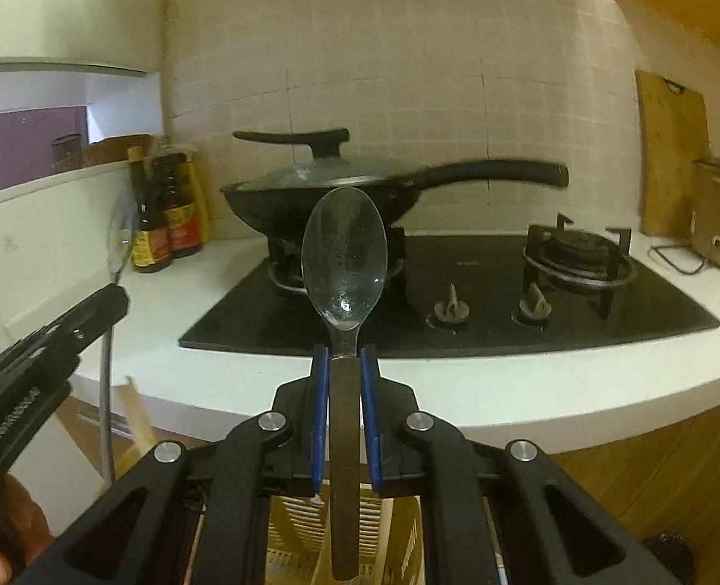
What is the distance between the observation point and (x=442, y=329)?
1.164ft

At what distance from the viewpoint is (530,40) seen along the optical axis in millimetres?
551

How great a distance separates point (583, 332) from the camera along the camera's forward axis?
0.32 meters

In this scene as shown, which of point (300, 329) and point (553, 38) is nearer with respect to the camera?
point (300, 329)

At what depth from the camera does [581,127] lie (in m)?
0.62

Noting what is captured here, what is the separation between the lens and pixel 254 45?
2.070 ft

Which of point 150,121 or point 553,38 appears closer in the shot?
point 553,38

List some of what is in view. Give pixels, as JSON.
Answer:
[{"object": "black glass gas hob", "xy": [456, 303]}, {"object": "black lidded wok", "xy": [320, 193]}, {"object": "silver metal spoon", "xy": [345, 260]}]

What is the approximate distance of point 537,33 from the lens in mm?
537

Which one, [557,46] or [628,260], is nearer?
[628,260]

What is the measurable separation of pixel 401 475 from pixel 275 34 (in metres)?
0.88

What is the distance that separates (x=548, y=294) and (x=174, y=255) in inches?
29.33

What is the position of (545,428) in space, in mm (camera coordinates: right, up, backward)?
(153, -113, -230)

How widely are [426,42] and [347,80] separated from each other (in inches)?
8.08

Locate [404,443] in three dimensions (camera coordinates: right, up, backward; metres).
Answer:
(0.011, -0.037, -0.077)

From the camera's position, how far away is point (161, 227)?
24.55 inches

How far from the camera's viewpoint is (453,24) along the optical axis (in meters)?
0.57

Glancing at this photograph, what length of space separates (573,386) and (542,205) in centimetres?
60.9
